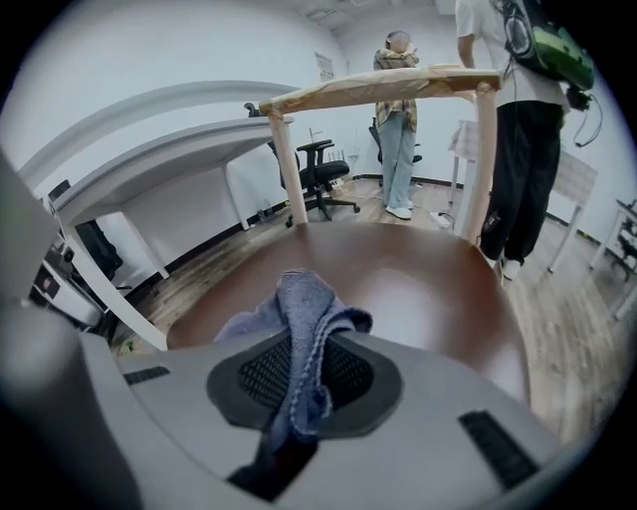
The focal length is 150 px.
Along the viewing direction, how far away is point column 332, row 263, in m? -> 0.207 metres
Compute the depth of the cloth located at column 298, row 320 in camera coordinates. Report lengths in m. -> 0.085 metres
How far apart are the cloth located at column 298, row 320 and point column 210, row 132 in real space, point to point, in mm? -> 619 millimetres
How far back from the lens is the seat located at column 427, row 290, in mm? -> 137 millimetres
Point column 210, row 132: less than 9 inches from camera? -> No
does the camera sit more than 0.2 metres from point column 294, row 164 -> Yes
